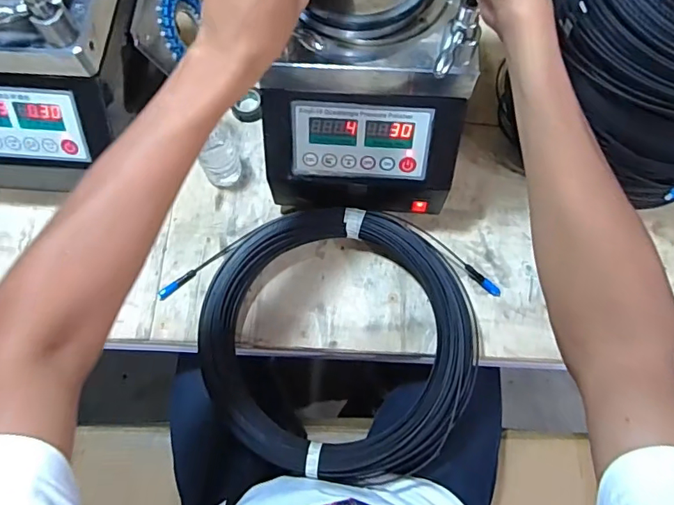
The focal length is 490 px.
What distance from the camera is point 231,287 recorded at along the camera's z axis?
0.60m

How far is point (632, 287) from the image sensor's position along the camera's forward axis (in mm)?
322

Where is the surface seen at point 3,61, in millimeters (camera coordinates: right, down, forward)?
(-342, -197, 500)

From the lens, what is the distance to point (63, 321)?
322 mm

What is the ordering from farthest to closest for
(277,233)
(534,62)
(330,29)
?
(277,233) → (330,29) → (534,62)

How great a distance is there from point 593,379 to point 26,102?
0.61 metres

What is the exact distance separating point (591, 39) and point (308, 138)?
0.30 meters

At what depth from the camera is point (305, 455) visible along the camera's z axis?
55.5cm

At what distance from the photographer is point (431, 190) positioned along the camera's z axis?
590 mm

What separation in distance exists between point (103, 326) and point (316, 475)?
1.014 ft

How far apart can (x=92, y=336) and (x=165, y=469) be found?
0.43 m

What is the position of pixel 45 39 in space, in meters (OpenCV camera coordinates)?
(-0.288, -0.211, 0.481)

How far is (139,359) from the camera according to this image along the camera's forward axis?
139.2cm

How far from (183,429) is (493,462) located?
412 millimetres

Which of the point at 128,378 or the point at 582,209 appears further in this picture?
the point at 128,378

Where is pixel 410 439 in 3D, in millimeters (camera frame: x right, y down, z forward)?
(83, 208, 560)

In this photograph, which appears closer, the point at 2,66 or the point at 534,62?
the point at 534,62

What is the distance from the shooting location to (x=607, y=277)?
0.33m

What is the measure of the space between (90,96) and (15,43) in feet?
0.26

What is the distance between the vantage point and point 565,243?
13.81 inches

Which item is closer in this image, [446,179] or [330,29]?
[330,29]

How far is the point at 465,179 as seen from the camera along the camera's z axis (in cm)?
69.0

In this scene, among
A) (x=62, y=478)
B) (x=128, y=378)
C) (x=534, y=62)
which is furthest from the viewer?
(x=128, y=378)
